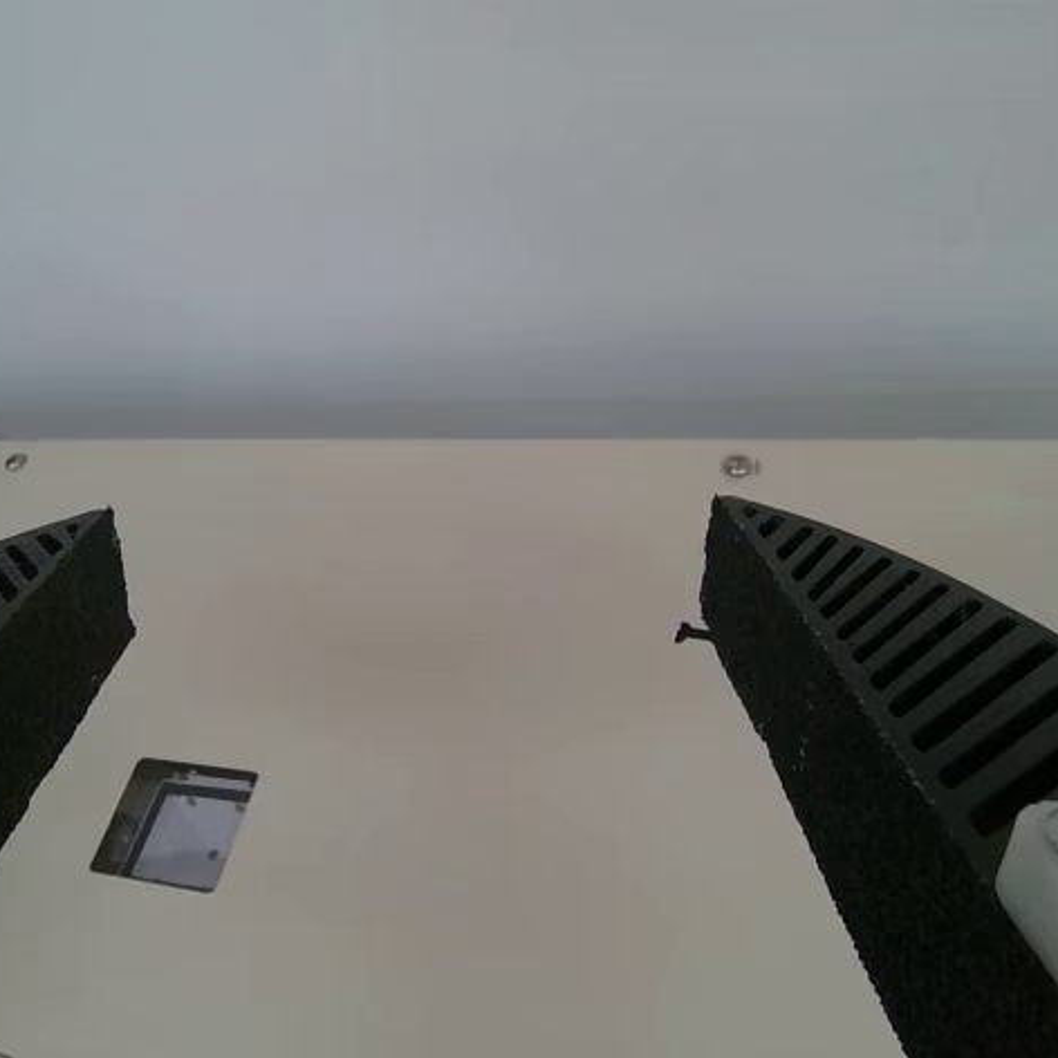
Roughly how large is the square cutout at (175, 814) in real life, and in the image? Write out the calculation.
Real span ≈ 5.2 cm
Opposite edges: (162, 884), (185, 763)
Span in the image = √((185 − 162)² + (884 − 763)²) = 123 px
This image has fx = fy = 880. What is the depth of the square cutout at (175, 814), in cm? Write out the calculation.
Distance = focal length × real span / span in the image = 880 × 5.2 / 123 = 37.2 cm
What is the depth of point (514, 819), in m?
0.341
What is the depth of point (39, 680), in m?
0.098
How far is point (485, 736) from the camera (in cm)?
36.6
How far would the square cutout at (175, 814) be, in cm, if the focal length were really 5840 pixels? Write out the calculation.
Distance = focal length × real span / span in the image = 5840 × 5.2 / 123 = 246.9 cm
